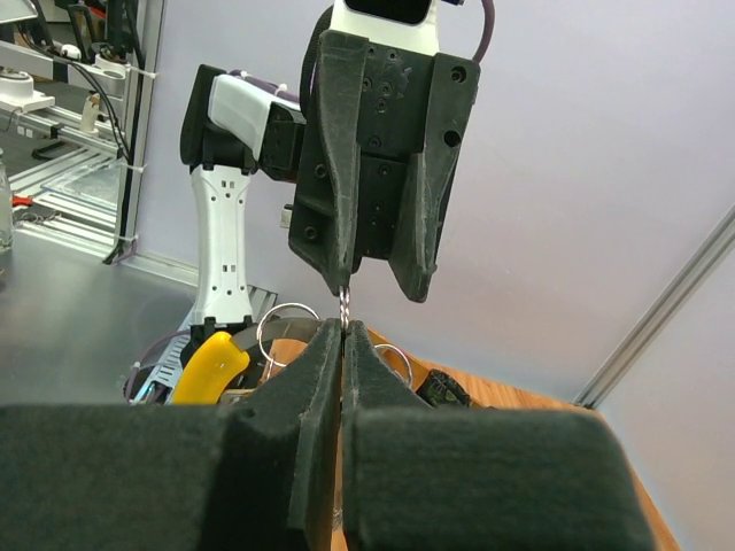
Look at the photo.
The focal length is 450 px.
> Please report the distance between the lens and the point at (54, 355). In cm, please. Roughly is fine. Reply in plain English.
The point at (54, 355) lies at roughly 59 centimetres from the camera.
> How much further away from here is the point at (581, 294) than the point at (461, 160) (cm)? Roughly is fine. Reply in plain English.
The front-to-back separation from the point at (461, 160) back to the point at (581, 294) is 12 centimetres.
> How far is the point at (407, 93) from where the picture was taken (cm)? Roughly is fine. Reply in plain English.
The point at (407, 93) lies at roughly 21 centimetres from the camera.
> I want to know how far the point at (424, 257) is from the camera. In cm, please. Roughly is fine. Reply in plain English.
The camera sees the point at (424, 257) at a depth of 17 centimetres.
> How far away from the viewer does the point at (636, 332) sit (cm)? Roughly is fine. Reply in plain English.
In this image, the depth of the point at (636, 332) is roughly 91 centimetres.
> From this vantage point, how far off is the point at (386, 318) (cm)? Roughly is fine. Reply in plain English.
Seen from the camera, the point at (386, 318) lies at a depth of 91 centimetres.
> Determine the distance from the point at (407, 93) to the point at (461, 160). In cm, please. Roughly is fine. Reply in plain English.
The 3D distance between the point at (407, 93) and the point at (461, 160) comes to 58 centimetres.
